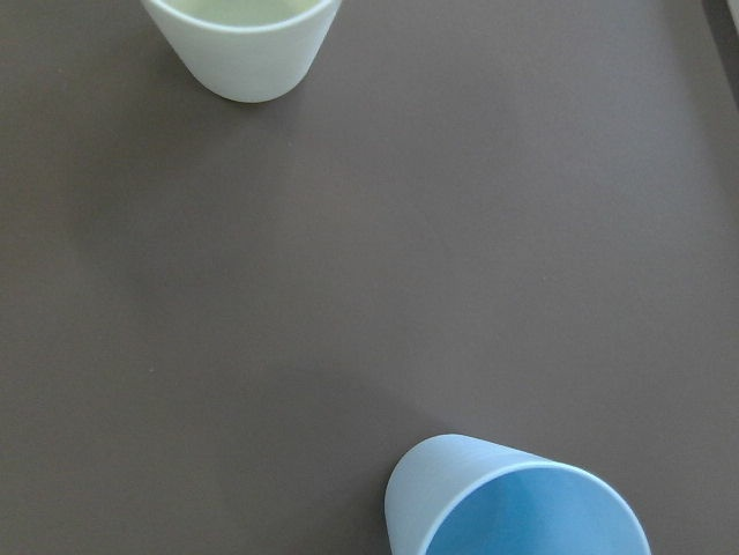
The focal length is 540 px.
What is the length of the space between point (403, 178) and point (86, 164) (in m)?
0.134

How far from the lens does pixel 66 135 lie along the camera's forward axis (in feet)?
0.720

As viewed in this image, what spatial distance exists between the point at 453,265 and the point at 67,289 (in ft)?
0.535

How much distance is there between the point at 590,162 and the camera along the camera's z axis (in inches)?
10.34

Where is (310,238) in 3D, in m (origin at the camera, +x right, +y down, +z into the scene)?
(-0.026, -0.018, 0.235)

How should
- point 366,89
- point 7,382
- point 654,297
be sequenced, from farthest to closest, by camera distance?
point 654,297 → point 366,89 → point 7,382

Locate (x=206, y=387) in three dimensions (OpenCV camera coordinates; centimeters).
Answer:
(-6.8, 4.5, 22.3)

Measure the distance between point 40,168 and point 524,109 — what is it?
0.215 metres

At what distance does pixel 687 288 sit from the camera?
26.8 cm

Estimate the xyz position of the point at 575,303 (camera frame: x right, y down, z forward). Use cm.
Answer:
(9.8, 1.1, 25.6)

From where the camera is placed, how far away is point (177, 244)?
22.5 centimetres

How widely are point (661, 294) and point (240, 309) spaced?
0.202 metres

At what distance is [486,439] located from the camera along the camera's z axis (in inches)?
9.60

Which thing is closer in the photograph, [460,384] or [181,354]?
[181,354]

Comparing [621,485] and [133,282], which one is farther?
[621,485]

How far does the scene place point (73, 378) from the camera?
0.214 meters

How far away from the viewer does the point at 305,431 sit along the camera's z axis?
0.753 feet

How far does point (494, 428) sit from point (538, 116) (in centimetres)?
14.9

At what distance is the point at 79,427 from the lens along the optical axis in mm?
213

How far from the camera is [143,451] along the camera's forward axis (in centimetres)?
21.7

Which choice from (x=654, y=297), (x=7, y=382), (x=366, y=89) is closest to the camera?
(x=7, y=382)

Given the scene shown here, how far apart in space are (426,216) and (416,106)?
0.051 metres

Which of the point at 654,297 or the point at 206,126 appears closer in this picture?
the point at 206,126
